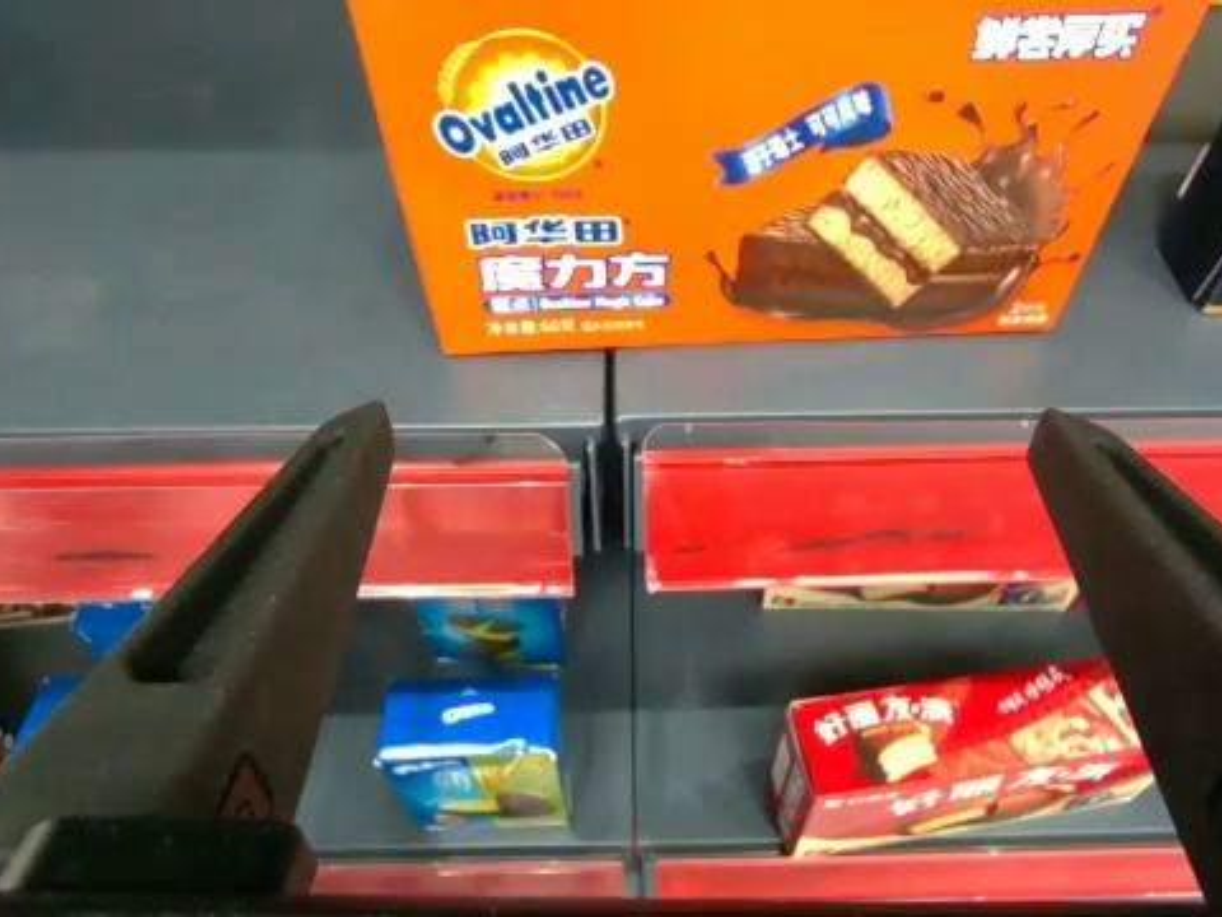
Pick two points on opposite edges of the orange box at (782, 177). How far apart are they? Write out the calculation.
Physical size: about 17.6 cm
Opposite edges: (395, 177), (1121, 177)
Size in the image = 1121 - 395 = 726 px
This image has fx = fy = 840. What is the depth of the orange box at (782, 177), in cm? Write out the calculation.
Distance from the camera = focal length * physical size / size in the image = 840 * 17.6 / 726 = 20.4 cm
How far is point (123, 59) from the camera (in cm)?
35.7
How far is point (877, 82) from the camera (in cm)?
18.5
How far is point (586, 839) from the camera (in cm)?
54.5
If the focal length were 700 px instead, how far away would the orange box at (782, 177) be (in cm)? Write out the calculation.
Distance from the camera = focal length * physical size / size in the image = 700 * 17.6 / 726 = 17.0 cm
